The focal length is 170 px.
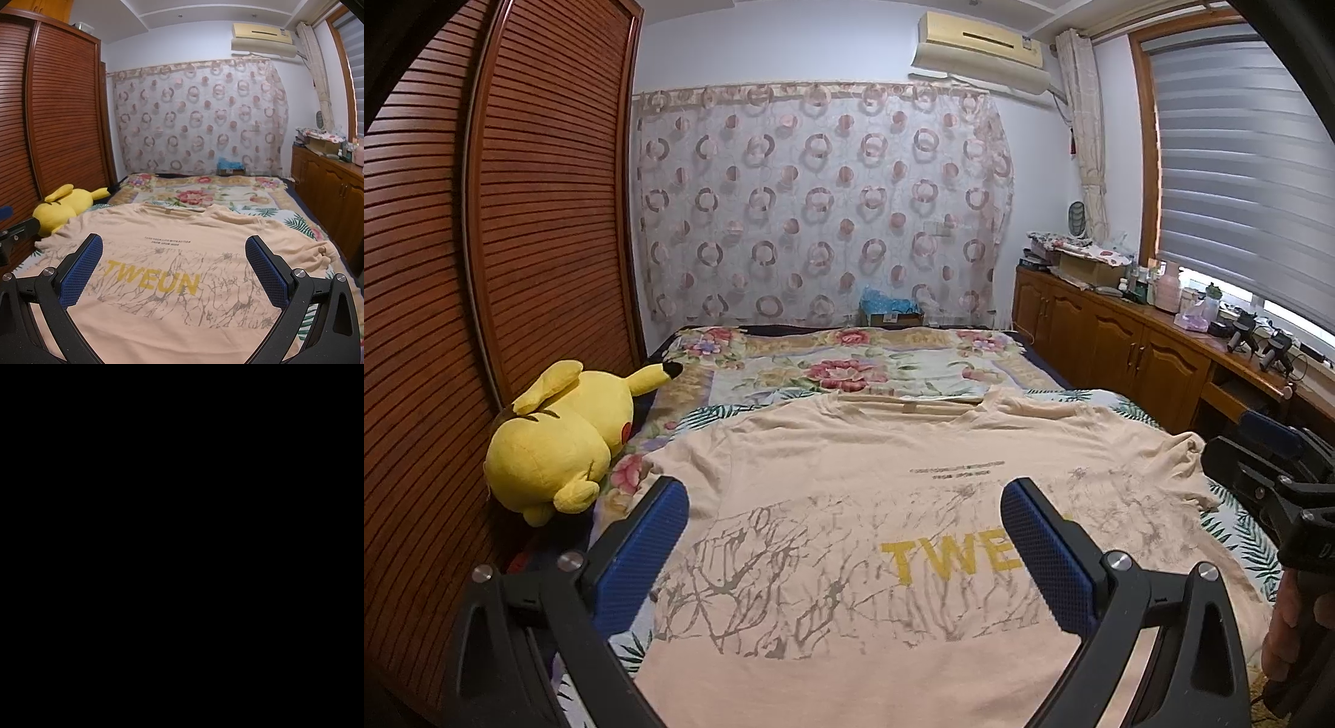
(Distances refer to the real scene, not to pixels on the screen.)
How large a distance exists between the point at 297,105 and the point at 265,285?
96.12 inches

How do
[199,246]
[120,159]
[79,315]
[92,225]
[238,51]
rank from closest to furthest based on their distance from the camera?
[79,315] → [199,246] → [92,225] → [238,51] → [120,159]

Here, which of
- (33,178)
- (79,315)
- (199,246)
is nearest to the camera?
(79,315)

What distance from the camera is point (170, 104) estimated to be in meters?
2.028

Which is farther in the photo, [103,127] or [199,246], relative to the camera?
[103,127]

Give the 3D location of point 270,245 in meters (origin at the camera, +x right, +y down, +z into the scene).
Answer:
(0.185, 0.131, 0.309)

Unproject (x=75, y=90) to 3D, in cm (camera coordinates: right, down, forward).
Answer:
(-74.9, -65.7, 93.0)

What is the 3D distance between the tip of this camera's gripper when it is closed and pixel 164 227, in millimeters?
300

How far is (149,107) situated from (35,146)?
164.4 cm

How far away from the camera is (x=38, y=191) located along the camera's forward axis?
0.731 meters

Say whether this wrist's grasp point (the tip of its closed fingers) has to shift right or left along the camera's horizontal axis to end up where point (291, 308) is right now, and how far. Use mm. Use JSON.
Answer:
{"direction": "right", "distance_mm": 48}

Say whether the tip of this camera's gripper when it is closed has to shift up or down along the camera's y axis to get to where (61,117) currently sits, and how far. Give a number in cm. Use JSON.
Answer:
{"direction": "up", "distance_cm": 45.8}

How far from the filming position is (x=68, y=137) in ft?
3.085

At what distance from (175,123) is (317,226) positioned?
74.29 inches

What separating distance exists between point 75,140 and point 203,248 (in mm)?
1121

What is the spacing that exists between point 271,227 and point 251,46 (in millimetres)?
2176

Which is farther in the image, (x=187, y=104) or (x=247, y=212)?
(x=187, y=104)

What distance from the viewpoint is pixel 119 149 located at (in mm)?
2343

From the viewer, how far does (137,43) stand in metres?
1.787

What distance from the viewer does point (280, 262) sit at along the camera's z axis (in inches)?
2.92

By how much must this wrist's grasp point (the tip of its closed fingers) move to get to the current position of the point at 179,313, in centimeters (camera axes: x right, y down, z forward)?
(0.4, 14.9, 6.7)

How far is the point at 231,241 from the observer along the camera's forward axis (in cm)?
34.6

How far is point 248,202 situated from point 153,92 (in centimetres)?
177.8

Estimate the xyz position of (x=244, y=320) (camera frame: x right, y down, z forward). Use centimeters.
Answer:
(8.9, 18.9, 16.9)

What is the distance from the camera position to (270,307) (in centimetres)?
17.8

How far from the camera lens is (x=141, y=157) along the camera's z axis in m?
2.332

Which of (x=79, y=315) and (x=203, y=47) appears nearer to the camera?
(x=79, y=315)
